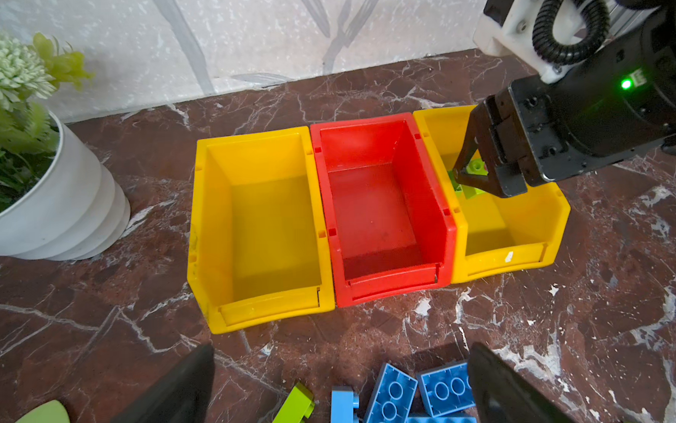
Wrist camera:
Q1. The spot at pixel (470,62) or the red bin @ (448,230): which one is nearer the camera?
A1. The red bin @ (448,230)

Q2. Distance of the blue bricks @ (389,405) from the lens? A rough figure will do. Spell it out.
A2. Twenty-three centimetres

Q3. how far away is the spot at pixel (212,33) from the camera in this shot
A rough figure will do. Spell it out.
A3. Thirty-seven centimetres

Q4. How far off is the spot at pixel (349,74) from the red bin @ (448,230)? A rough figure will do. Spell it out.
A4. Thirty-two centimetres

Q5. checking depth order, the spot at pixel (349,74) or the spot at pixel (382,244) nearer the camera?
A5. The spot at pixel (382,244)

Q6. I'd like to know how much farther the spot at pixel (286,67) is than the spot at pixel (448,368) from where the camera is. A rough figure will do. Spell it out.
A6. Nineteen centimetres

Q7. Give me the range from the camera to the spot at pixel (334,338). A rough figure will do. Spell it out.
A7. Twenty-seven centimetres

